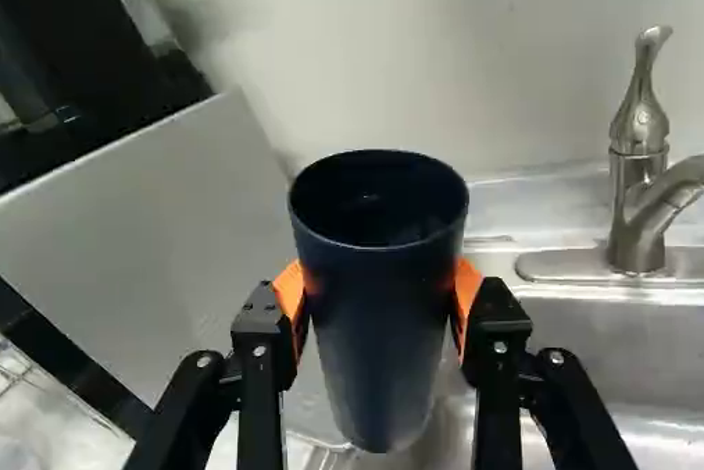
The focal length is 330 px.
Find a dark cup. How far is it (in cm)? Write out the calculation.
Pixel: (378, 216)
Edge pixels: (378, 150), (378, 451)
Size in the image = 451 - 150 = 301 px
Real size ≈ 16.4 cm
Depth = focal length × real size / size in the image = 330 × 16.4 / 301 = 18.0 cm
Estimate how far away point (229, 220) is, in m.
0.464
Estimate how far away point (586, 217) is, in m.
0.459
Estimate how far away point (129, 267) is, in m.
0.349
